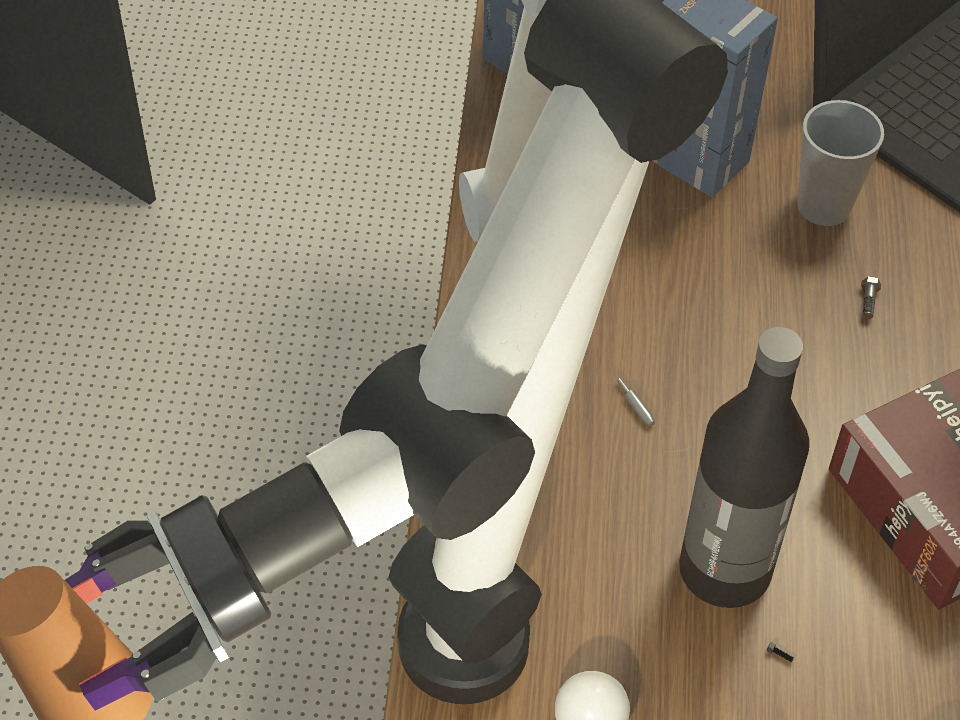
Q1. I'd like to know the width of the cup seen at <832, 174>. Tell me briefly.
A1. I'd estimate 0.2ft.

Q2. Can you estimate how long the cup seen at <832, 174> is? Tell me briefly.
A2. 0.4ft, roughly.

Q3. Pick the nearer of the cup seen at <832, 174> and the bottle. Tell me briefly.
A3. the bottle

